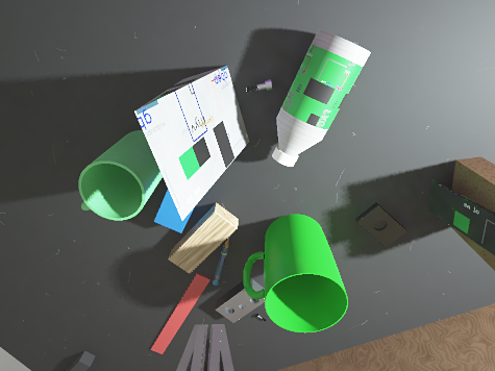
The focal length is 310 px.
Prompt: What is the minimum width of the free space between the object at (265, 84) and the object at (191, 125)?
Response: approx. 1.5 cm

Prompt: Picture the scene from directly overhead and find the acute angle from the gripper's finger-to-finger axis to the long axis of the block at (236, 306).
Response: approx. 45°

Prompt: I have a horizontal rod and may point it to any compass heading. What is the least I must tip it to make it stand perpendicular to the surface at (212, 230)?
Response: approx. 90°

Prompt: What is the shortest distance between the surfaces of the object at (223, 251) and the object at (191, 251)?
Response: approx. 0.6 cm

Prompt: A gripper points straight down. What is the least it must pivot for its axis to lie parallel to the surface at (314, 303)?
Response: approx. 1°

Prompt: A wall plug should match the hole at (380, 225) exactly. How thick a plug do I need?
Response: approx. 1.9 cm

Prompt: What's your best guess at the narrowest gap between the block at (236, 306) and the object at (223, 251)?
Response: approx. 2.7 cm

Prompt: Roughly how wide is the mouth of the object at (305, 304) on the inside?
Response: approx. 9.3 cm

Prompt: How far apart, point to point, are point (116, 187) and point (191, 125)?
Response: approx. 16.3 cm

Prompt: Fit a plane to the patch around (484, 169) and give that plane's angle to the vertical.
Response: approx. 0°

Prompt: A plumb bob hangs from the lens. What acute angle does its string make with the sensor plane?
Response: approx. 63°

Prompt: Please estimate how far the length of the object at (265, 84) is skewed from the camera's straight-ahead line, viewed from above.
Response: approx. 75°

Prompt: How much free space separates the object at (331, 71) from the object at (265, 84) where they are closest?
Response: approx. 2.1 cm

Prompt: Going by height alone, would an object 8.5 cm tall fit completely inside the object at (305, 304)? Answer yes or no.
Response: yes

